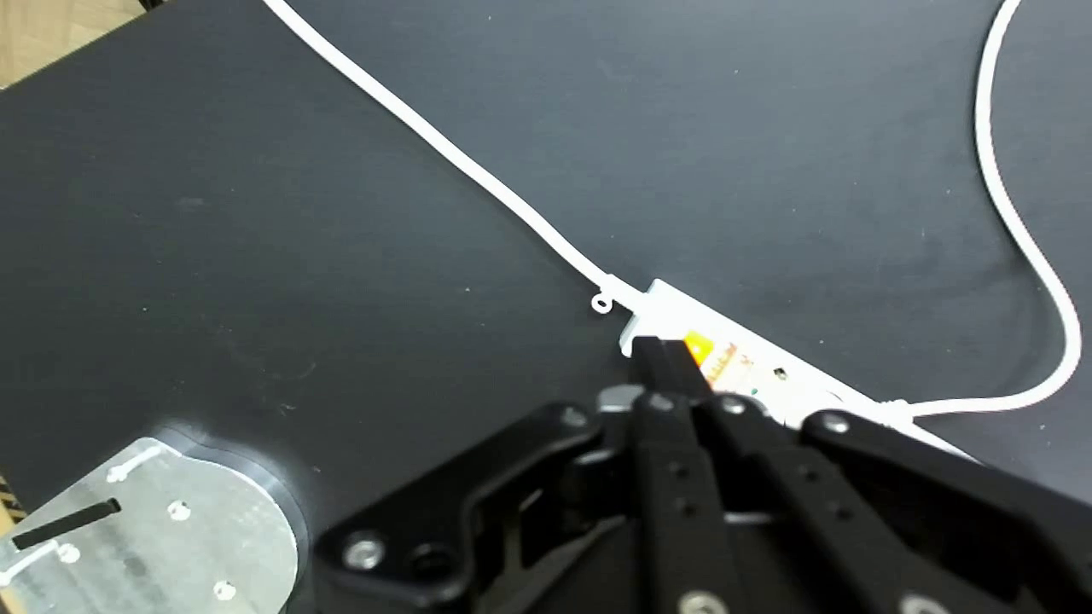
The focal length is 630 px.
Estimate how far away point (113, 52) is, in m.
0.411
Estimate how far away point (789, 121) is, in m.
0.392
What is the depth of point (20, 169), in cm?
43.1
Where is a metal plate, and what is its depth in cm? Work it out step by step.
Location: (191, 553)
Edge pixels: (19, 526), (291, 526)
Span in pixels = 291 - 19 = 272 px
Actual span ~ 21.3 cm
Distance = focal length * actual span / span in pixels = 630 * 21.3 / 272 = 49.3 cm
